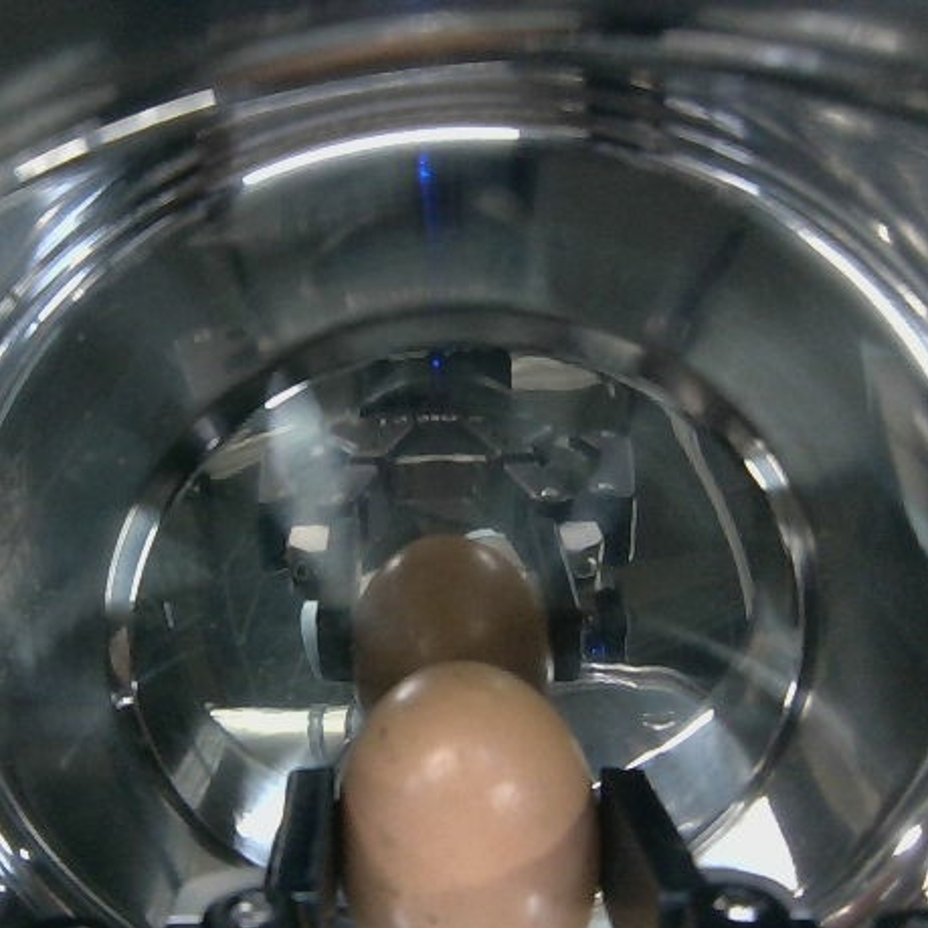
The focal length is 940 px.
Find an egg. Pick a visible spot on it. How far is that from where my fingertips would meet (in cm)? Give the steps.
Where the fingertips would meet: at (466, 824), depth ~ 16.0 cm
Egg: at (466, 799), depth ~ 18.8 cm
Forward = object depth - fingertip depth = 18.8 - 16.0 = 2.8 cm
Right of the fingertips ~ 0.2 cm
Down from the fingertips ~ 0.5 cm
Total distance = sqrt(forward**2 + right**2 + down**2) = sqrt(2.8**2 + 0.2**2 + 0.5**2) = 2.9 cm
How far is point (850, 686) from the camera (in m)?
0.175
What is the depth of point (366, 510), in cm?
25.1
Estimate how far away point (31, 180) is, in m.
0.144
